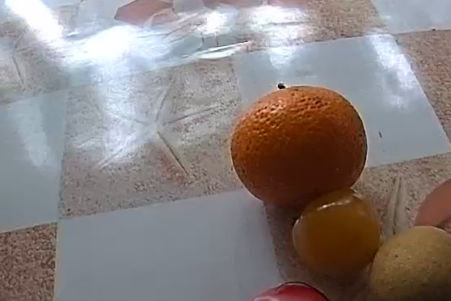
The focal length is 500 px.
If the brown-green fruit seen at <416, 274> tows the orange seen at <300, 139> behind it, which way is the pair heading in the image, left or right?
right

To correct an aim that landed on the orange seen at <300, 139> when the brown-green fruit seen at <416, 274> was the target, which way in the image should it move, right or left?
right

